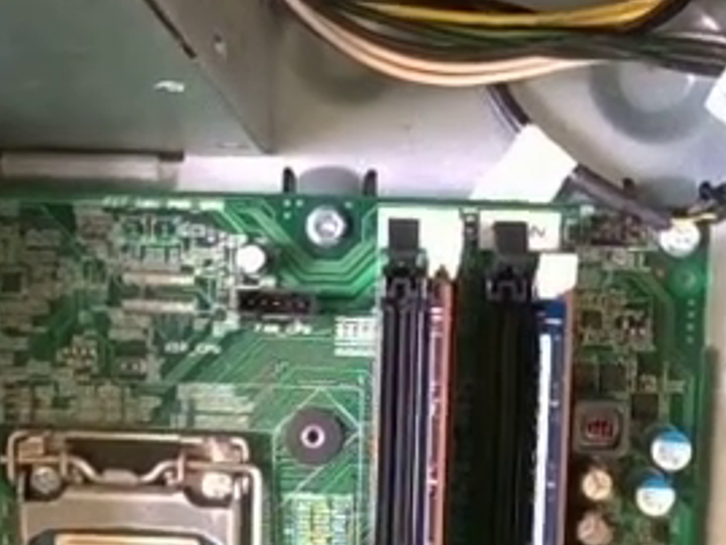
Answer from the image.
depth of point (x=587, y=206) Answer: Close to 22.2 centimetres.
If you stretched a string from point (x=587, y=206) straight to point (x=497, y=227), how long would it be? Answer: Somewhere around 2.8 centimetres.
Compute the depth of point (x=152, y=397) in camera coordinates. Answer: Its depth is about 22.1 centimetres.
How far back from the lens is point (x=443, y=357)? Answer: It's roughly 20.8 centimetres from the lens.
